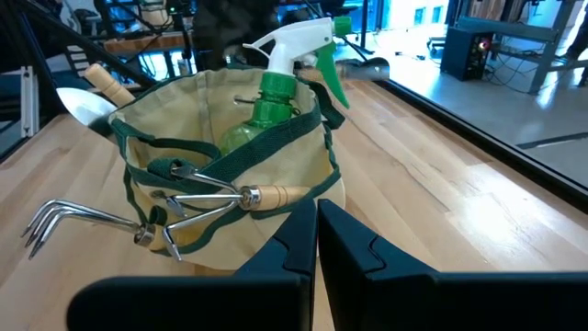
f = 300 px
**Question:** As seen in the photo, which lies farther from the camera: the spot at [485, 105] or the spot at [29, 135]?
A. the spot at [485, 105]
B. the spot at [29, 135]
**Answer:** A. the spot at [485, 105]

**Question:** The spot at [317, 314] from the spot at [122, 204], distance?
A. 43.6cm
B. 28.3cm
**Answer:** B. 28.3cm

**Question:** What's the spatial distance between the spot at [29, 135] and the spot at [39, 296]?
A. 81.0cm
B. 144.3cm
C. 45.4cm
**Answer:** C. 45.4cm

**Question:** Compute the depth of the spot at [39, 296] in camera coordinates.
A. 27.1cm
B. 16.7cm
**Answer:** A. 27.1cm

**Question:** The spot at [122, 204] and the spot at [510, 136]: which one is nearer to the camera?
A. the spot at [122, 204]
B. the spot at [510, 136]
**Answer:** A. the spot at [122, 204]

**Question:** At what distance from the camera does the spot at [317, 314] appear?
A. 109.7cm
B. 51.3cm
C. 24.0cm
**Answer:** C. 24.0cm

